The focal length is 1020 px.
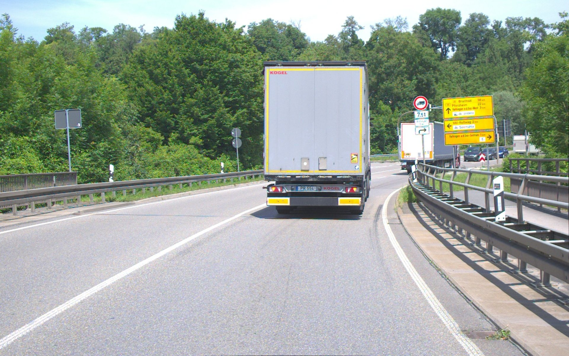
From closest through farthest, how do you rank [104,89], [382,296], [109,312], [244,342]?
[244,342]
[109,312]
[382,296]
[104,89]

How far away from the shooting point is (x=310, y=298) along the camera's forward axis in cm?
1114

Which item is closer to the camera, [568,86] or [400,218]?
[400,218]

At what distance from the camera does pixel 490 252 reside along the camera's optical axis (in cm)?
1522

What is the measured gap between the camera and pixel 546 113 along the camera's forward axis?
35279 millimetres

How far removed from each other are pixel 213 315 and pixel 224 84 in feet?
198

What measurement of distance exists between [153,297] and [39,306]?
1.33 m

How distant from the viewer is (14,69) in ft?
115

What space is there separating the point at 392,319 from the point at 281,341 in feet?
5.41

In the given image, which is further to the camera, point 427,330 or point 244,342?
point 427,330

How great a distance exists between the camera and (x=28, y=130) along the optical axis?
116 feet

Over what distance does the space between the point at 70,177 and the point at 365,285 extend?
67.4 feet

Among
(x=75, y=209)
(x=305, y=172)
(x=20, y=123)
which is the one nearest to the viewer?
(x=305, y=172)

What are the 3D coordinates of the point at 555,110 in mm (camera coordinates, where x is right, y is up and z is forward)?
(9484, 2206, 35305)

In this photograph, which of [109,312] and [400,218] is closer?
[109,312]

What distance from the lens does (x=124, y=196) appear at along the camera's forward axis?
110 feet

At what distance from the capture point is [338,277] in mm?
13119

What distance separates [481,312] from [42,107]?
29.9 meters

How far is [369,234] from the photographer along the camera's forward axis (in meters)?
20.6

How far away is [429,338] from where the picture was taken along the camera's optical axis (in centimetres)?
868

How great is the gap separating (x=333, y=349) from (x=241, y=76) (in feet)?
193

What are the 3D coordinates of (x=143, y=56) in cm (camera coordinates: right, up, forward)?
(-911, 767, 6658)

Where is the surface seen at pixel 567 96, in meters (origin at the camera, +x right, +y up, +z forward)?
(10.06, 2.71, 35.85)
